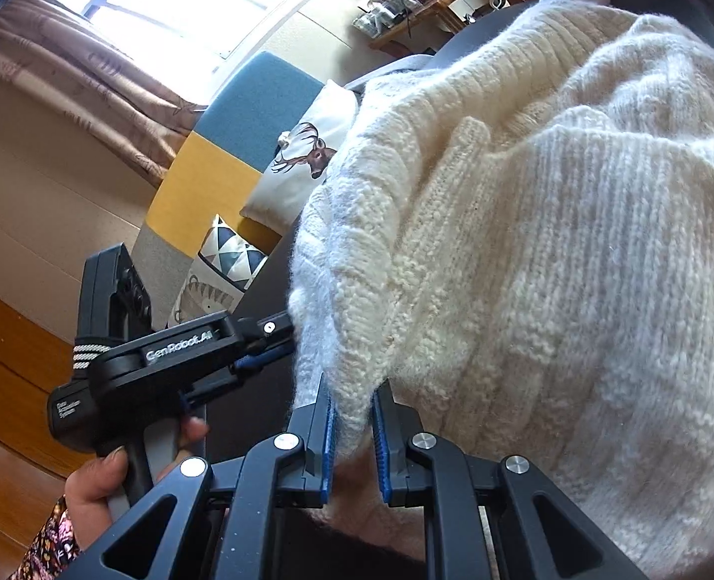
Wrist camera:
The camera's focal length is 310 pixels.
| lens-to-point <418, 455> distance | 70 millimetres. |
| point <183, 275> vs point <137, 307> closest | Point <137, 307>. |
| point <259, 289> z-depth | 478 millimetres. |
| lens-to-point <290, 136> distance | 849 millimetres. |
